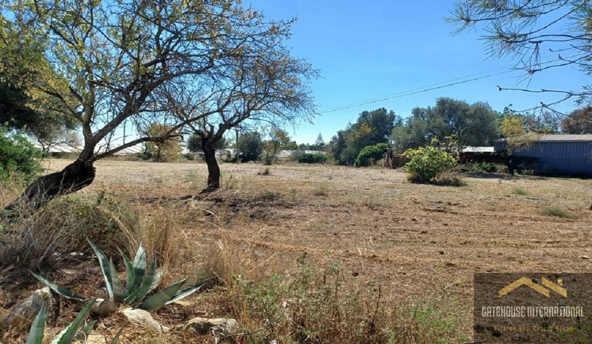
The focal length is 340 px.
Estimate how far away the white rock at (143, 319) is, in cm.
223.2
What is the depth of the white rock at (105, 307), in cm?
233.8
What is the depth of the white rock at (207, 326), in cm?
220.1
